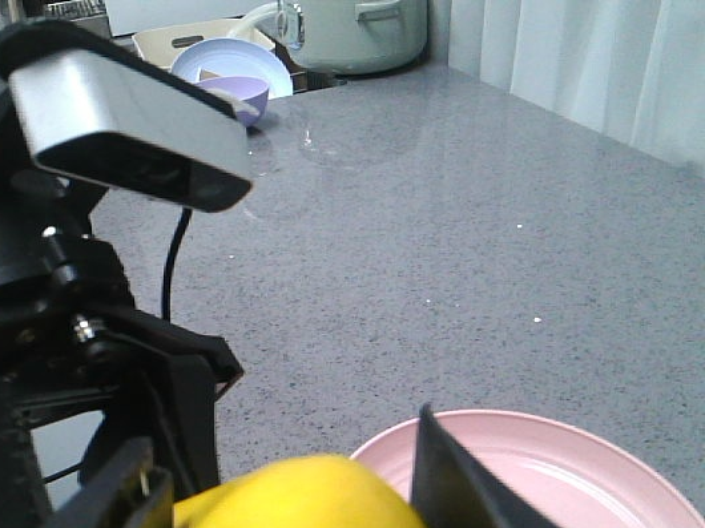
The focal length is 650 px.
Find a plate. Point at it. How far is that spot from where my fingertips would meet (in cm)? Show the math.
Where the fingertips would meet: at (292, 483), depth ≈ 11.7 cm
Plate: at (218, 56), depth ≈ 110.5 cm
Forward = object depth - fingertip depth = 110.5 - 11.7 = 98.8 cm
Right of the fingertips ≈ -9.8 cm
Down from the fingertips ≈ -44.7 cm
Distance = √(forward² + right² + down²) = √(98.8² + (-9.8)² + (-44.7)²) = 108.9 cm
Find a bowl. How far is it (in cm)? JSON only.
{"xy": [254, 99], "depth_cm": 93.9}
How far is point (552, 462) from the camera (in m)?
0.387
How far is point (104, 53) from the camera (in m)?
0.155
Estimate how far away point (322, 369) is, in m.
0.491
